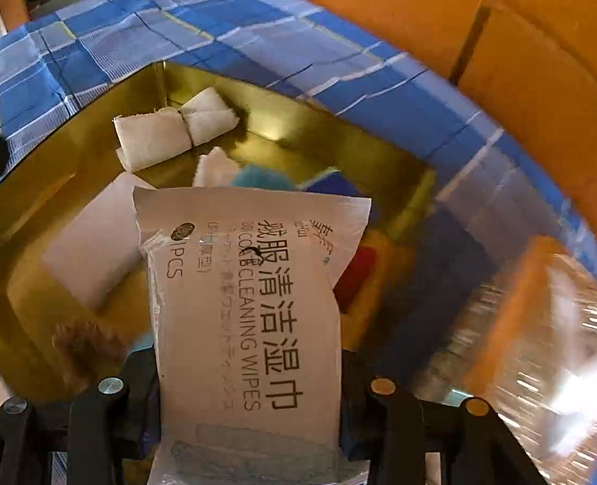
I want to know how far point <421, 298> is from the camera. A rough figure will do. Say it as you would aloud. Twenty-three centimetres.
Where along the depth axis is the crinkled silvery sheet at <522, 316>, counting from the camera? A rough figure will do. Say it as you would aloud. Thirteen centimetres.
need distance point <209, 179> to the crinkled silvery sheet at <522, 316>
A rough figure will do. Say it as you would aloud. Twenty centimetres.
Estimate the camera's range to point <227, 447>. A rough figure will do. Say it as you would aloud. Eight centimetres.
